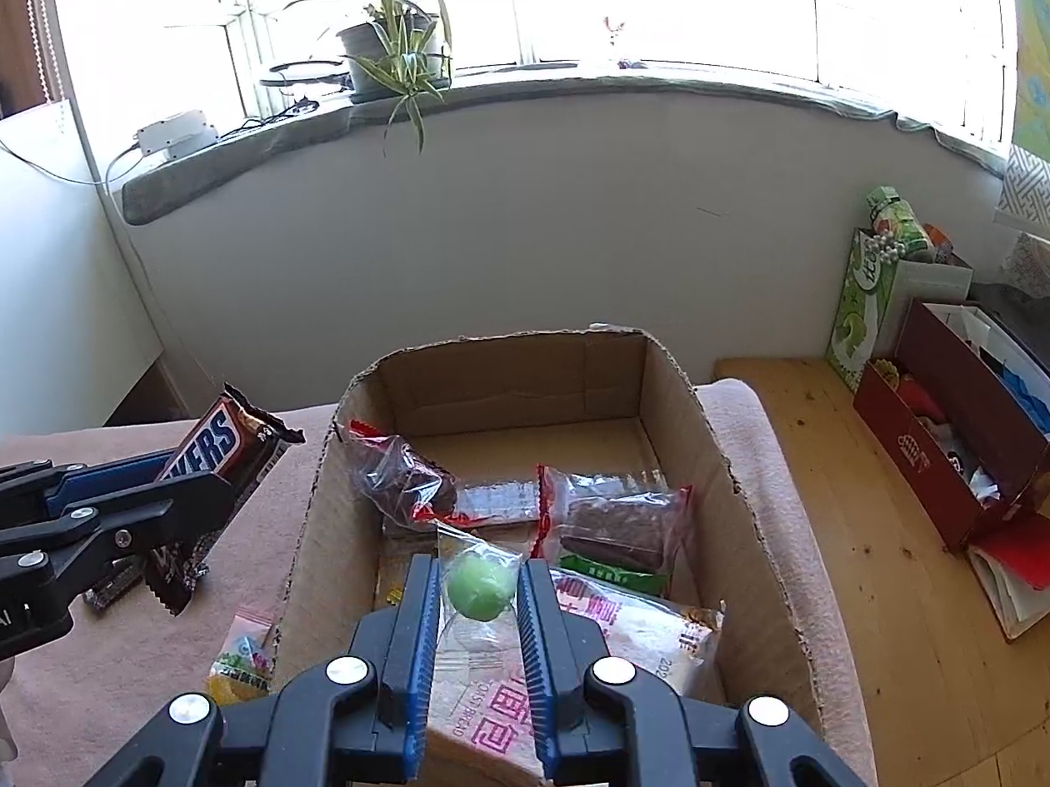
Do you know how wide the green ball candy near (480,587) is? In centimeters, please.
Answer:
1.5 centimeters
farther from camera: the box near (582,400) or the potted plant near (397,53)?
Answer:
the potted plant
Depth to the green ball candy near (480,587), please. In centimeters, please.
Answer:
11.1 centimeters
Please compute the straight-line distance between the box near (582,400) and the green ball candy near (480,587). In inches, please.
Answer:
8.4 inches
